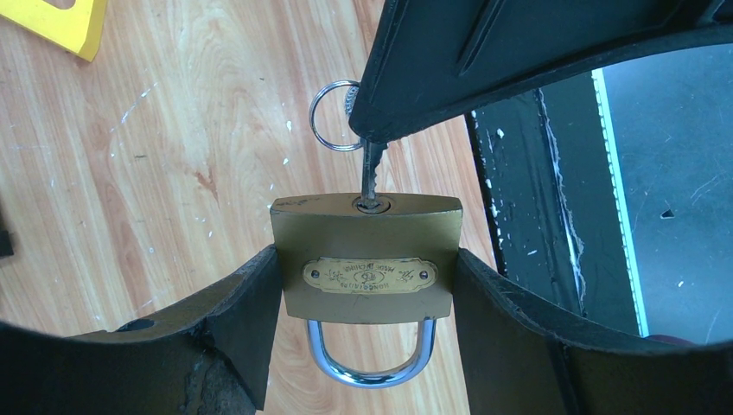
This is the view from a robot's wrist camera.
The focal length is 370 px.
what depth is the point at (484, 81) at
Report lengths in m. 0.097 metres
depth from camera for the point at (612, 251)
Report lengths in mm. 333 millimetres
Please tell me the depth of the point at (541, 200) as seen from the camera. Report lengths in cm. 31.8 centimetres
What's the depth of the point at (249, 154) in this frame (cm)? 26.9 centimetres
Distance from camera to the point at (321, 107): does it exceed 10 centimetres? yep
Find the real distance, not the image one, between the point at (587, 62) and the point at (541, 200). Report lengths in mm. 254 millimetres
